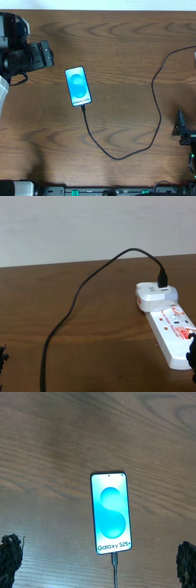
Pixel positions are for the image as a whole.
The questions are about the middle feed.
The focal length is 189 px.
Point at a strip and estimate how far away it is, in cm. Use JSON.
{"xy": [170, 330], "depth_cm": 29.8}
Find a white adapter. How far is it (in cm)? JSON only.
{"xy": [155, 293], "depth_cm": 33.0}
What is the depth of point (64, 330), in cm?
35.1
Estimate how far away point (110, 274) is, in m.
0.531
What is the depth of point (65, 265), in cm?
60.2
